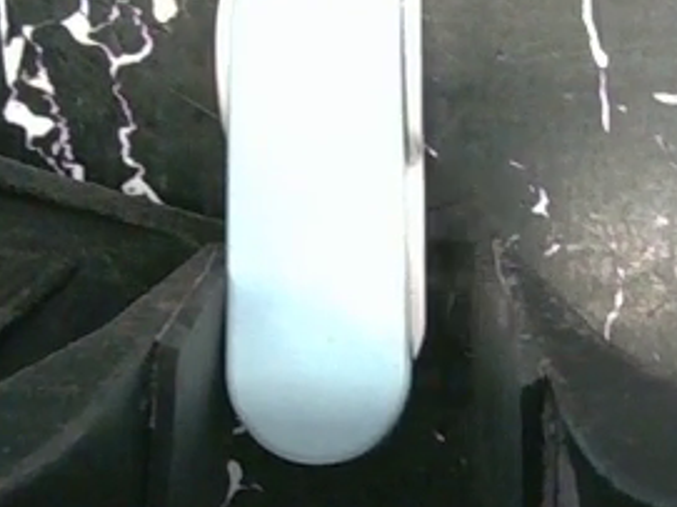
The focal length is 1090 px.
Query: Pixel [98, 373] and pixel [271, 166]: distance?
A: 4cm
B: 2cm
Result: A
Query: which is nearer, pixel [98, 373] or pixel [271, 166]
A: pixel [98, 373]
B: pixel [271, 166]
Result: A
Query: Would you say pixel [475, 246] sits under 30cm away from the camera?
A: No
B: Yes
Result: B
Query: Determine the additional camera distance of pixel [625, 138] over pixel [311, 91].
A: 3cm
B: 6cm
Result: A
Query: Can you tell if pixel [433, 18] is closer to the camera than pixel [293, 193]?
A: No
B: Yes
Result: A
Query: Please compute the straight-line distance between pixel [433, 18] and pixel [625, 138].
A: 15cm
B: 7cm
C: 4cm
Result: C
Query: Checking: how far is pixel [311, 91] from pixel [475, 246]?
A: 2cm
B: 5cm
C: 3cm
D: 7cm
Result: B
